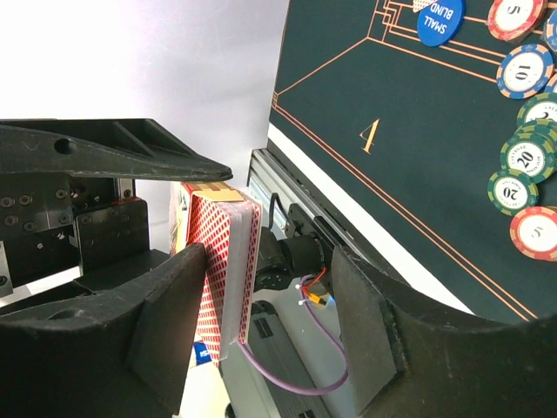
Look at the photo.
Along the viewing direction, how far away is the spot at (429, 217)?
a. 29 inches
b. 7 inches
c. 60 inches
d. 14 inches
d

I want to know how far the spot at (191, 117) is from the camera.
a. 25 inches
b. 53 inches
a

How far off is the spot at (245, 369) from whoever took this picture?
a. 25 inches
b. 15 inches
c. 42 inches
a

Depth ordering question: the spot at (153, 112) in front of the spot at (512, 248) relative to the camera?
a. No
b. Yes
a

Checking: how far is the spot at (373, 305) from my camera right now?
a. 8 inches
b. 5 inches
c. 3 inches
c

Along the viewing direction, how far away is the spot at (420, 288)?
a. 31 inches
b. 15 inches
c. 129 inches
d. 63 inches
b

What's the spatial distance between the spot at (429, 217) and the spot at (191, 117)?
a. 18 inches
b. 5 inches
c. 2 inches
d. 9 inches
a

